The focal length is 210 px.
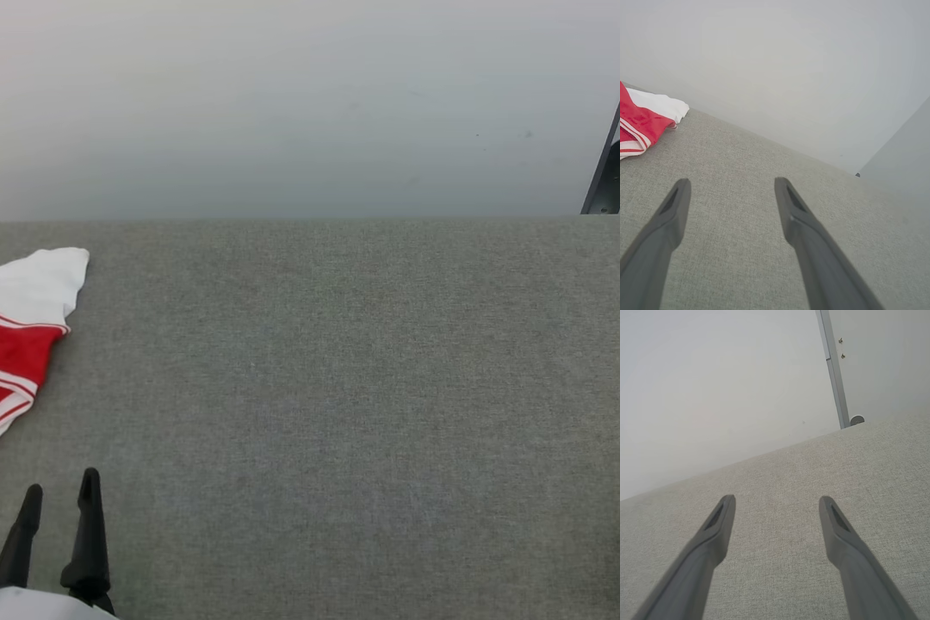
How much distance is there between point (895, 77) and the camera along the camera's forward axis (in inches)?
25.36

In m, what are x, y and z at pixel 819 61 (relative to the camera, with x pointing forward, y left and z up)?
(0.586, -0.119, 0.251)

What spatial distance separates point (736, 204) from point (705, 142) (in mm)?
116

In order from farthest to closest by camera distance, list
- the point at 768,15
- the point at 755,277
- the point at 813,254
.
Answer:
1. the point at 768,15
2. the point at 755,277
3. the point at 813,254

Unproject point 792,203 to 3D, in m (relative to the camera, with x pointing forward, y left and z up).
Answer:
(0.085, -0.006, -0.019)

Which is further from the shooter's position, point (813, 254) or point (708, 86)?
point (708, 86)

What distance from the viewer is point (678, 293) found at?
0.505 feet

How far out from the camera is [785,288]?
0.658ft

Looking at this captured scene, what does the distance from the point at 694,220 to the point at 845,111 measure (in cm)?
59.7

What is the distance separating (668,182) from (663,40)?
458 mm

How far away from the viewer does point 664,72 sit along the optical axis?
0.536 meters

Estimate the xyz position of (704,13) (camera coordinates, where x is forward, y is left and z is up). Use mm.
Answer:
(475, 167, 343)

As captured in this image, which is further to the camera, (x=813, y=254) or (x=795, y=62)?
(x=795, y=62)

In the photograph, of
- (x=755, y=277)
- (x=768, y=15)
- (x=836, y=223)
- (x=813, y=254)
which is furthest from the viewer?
(x=768, y=15)

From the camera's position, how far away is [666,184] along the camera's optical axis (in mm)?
218

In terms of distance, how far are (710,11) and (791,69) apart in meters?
0.253

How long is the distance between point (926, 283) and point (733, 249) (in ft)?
0.854

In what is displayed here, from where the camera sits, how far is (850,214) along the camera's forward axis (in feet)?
1.090

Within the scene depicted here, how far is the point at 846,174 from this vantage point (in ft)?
1.439

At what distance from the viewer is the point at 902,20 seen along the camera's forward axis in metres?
0.555

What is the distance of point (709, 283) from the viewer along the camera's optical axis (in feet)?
0.558

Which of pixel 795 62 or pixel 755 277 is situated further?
pixel 795 62

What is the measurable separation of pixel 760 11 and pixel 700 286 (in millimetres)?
559
